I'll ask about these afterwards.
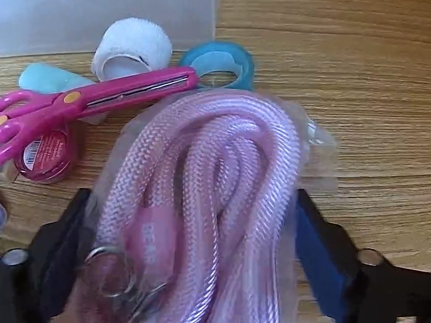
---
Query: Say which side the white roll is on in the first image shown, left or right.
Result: Left
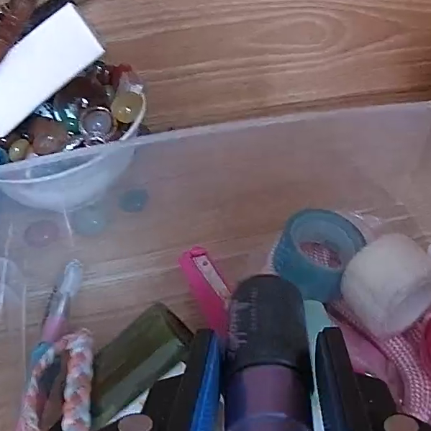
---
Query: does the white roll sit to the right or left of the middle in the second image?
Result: Right
